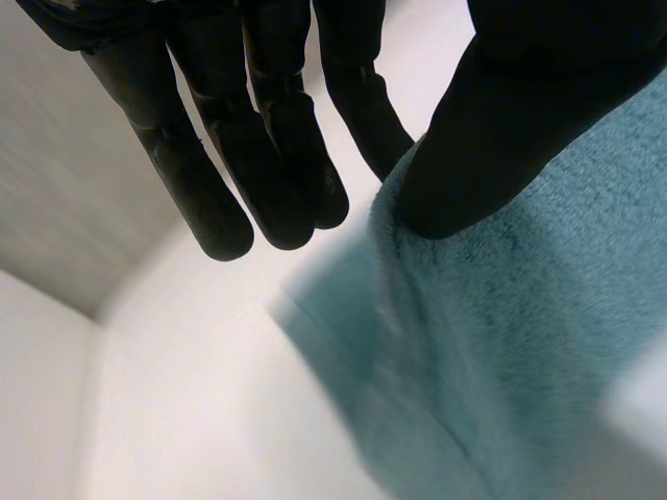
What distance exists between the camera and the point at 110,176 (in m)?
0.560

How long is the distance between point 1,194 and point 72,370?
0.807ft

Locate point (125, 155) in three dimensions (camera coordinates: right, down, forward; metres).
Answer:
(-0.287, -0.135, 0.559)

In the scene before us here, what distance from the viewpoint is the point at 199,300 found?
17.96 inches

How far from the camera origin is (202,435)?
30.1 cm

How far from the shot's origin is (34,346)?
1.505ft

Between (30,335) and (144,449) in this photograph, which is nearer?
(144,449)

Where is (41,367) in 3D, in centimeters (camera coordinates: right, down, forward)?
(-31.9, 12.4, 44.0)

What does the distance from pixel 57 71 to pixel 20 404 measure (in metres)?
0.389

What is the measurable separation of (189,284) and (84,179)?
0.216 metres

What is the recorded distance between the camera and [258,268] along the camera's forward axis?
1.378 feet

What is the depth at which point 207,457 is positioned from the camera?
28.1 cm

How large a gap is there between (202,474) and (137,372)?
204 millimetres

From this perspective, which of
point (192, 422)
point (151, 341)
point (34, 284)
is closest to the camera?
point (192, 422)

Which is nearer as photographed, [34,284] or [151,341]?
[151,341]

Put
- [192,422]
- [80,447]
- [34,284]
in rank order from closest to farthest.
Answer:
[192,422] < [80,447] < [34,284]

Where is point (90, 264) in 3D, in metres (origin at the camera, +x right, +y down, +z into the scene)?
(-0.351, 0.015, 0.583)

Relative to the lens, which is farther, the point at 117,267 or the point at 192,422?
the point at 117,267

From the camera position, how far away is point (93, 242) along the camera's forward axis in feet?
1.891

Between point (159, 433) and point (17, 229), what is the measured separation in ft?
1.251

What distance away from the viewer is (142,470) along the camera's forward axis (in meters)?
0.323

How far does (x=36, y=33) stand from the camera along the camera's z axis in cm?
48.1

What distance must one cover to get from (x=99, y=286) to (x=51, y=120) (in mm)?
235
